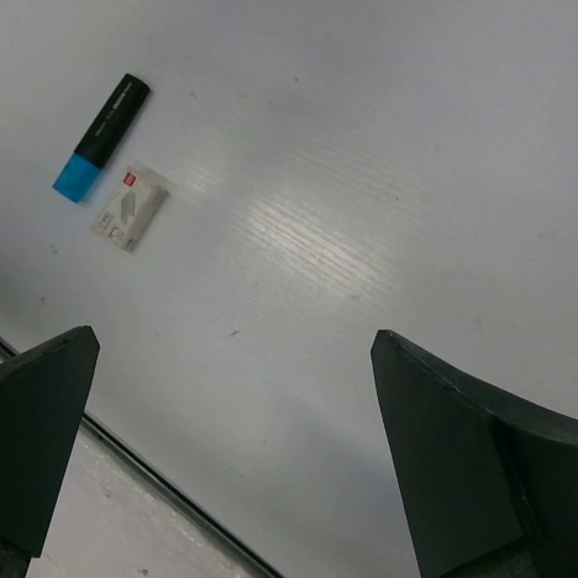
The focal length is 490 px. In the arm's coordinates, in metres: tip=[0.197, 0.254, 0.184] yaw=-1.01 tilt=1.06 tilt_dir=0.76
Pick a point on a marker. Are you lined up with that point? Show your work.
Marker: pixel (101, 136)
Going straight down, the gripper lands at: (330, 348)
Error right in the picture ≈ -0.164 m
Error up in the picture ≈ 0.156 m
Picture right, in the arm's axes = (cos(yaw), sin(yaw)) = (cos(-1.01), sin(-1.01)) = (0.532, -0.847)
Picture up, in the arm's axes = (-sin(yaw), cos(yaw)) = (0.847, 0.532)
Move = error right * picture right + error up * picture up = -0.164 * (0.532, -0.847) + 0.156 * (0.847, 0.532) = (0.045, 0.222) m
Target = tip + move = (0.197, 0.254) + (0.045, 0.222) = (0.242, 0.476) m
Length of the move = sqrt(0.045^2 + 0.222^2) = 0.227 m
Lined up (within 0.02 m)? 0.227 >= 0.02, so no
